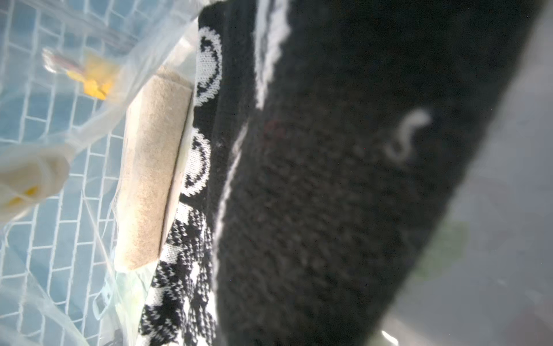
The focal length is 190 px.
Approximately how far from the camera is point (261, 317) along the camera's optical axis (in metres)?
0.08

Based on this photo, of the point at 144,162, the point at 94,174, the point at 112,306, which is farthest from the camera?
the point at 94,174

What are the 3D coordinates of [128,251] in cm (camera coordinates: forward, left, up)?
(30.4, 23.8, -10.6)

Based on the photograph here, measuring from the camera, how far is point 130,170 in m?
0.31

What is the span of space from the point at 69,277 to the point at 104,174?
11.75 inches

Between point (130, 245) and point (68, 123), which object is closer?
point (130, 245)

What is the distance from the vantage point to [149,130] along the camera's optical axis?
0.980 ft

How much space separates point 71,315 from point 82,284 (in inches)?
3.26

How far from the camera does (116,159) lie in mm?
645

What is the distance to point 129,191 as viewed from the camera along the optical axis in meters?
0.31

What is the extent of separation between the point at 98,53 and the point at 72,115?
0.595 ft

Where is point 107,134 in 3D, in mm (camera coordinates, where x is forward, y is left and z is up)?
(624, 554, 135)

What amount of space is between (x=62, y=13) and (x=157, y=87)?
51.1 centimetres

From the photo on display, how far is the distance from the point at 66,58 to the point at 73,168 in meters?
0.28

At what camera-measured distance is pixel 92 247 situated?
614 millimetres

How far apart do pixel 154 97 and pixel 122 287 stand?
1.535 feet

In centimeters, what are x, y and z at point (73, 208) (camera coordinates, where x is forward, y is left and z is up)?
(58.0, 61.8, -7.9)

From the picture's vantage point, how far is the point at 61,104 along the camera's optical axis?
1.732 feet

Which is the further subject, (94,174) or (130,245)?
(94,174)

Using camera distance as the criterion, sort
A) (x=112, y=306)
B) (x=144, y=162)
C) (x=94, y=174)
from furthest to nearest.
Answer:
1. (x=94, y=174)
2. (x=112, y=306)
3. (x=144, y=162)

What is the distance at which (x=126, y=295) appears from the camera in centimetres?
47.4

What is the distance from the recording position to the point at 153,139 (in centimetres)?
30.1
